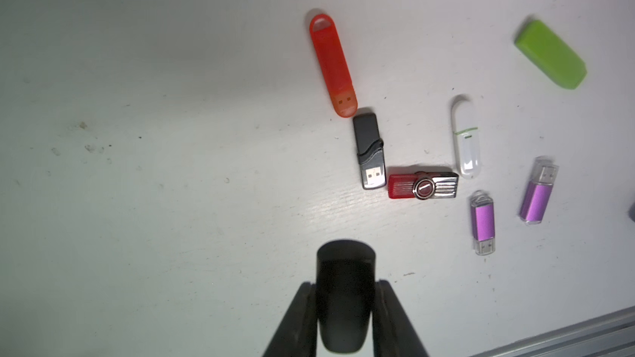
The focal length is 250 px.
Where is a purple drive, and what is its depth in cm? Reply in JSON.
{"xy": [480, 202], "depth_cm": 20.9}
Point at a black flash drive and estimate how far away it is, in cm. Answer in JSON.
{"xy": [369, 144], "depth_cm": 18.4}
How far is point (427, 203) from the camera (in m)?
0.21
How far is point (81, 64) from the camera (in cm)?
16.2
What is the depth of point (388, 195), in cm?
20.5
